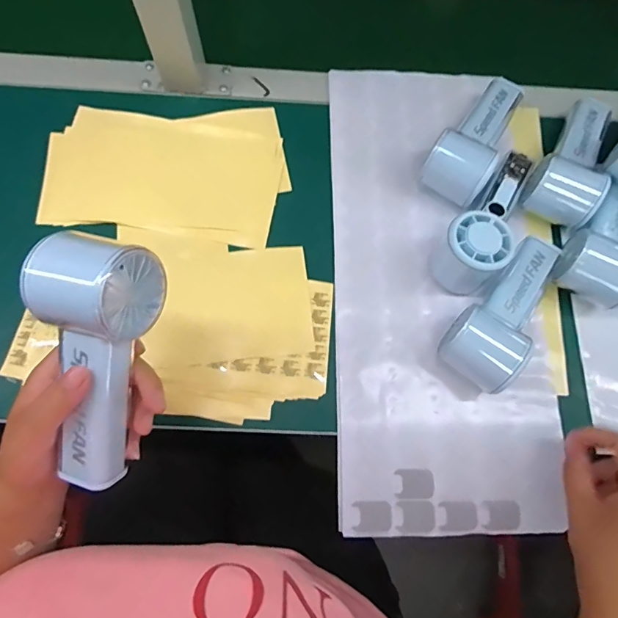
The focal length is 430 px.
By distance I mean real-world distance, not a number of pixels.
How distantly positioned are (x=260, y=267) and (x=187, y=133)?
0.174 m

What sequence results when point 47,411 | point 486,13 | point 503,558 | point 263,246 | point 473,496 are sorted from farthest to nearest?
point 503,558 → point 486,13 → point 263,246 → point 473,496 → point 47,411

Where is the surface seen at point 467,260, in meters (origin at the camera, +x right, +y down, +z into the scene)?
(0.134, -0.041, 0.363)

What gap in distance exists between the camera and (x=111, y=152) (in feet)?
1.454

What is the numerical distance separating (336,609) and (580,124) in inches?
19.40

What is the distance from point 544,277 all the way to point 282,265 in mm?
240

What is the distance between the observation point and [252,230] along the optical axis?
426mm

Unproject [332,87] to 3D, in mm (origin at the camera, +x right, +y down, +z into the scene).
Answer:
(27, -246, 480)

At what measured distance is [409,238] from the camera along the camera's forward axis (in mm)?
430

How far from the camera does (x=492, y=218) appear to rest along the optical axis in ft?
1.236

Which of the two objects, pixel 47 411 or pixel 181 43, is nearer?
pixel 47 411

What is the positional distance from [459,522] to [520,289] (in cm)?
20.8

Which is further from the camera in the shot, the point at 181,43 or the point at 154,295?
the point at 181,43

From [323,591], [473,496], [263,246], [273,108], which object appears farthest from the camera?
[273,108]

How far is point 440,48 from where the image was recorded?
0.640 metres

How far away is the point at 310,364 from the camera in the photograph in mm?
389

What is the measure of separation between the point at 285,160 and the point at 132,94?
0.185 m

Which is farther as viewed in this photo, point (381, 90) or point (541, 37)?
point (541, 37)

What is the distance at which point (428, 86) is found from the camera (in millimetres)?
487

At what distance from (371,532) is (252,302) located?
22.5cm

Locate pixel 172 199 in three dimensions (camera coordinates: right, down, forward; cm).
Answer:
(-13.8, -11.1, 43.5)

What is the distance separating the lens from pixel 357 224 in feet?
1.423

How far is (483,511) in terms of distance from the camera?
367mm
